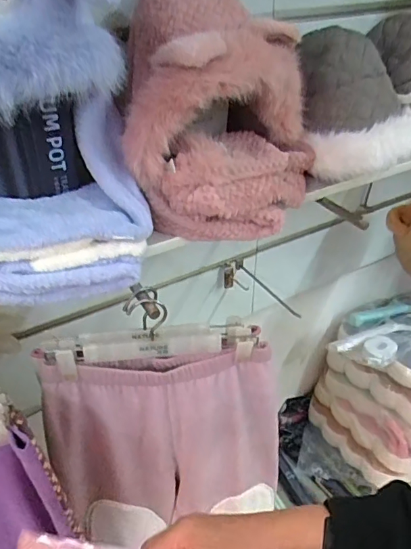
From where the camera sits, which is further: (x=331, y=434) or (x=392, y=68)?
(x=331, y=434)

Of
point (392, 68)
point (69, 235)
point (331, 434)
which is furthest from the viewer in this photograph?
point (331, 434)

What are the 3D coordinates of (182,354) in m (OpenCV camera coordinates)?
(-0.034, 0.116, 0.678)

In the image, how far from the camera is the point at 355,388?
1520 mm

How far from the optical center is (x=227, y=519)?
0.460 meters

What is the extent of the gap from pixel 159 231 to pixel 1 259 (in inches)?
9.55

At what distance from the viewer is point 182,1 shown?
0.611 metres

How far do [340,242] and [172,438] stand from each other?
0.728 meters

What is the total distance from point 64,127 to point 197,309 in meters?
0.632

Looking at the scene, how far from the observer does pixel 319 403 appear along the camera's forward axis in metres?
1.641

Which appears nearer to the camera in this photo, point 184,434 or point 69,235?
point 69,235

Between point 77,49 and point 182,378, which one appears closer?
point 77,49

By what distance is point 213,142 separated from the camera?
2.314 ft

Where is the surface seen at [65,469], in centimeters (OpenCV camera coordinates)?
(-23.8, 32.9, 79.1)

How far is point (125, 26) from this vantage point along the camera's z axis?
666 millimetres

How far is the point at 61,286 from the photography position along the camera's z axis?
23.00 inches

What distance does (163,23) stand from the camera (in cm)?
60.8

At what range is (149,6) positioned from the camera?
62.4cm

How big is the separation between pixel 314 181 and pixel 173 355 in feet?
1.275

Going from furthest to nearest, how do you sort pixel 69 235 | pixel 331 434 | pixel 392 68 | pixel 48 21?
pixel 331 434 → pixel 392 68 → pixel 69 235 → pixel 48 21

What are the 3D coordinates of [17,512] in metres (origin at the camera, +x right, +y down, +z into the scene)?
(-0.267, 0.338, 0.666)

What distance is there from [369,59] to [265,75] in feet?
0.890

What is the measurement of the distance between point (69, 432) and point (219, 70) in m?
0.587
